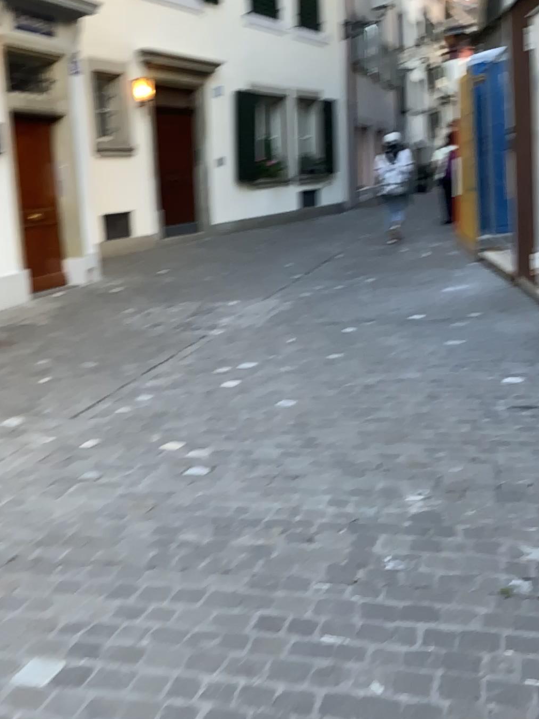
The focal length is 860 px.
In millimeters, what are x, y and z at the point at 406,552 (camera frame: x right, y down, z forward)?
(433, 609, 2782)

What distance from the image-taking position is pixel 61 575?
2.78 m

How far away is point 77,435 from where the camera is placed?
14.0 ft

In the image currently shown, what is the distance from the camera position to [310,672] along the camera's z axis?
2.18m

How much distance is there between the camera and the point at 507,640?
2252mm

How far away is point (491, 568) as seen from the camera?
2631 millimetres

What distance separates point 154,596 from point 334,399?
213cm

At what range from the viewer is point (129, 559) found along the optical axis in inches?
113

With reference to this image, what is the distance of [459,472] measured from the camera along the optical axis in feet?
11.3

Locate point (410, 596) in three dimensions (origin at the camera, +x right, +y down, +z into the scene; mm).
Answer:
(400, 673, 2508)

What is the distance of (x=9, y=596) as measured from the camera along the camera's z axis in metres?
2.67

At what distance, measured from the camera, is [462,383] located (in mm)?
4655

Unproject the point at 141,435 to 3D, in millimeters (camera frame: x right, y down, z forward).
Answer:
(-627, 376, 4221)
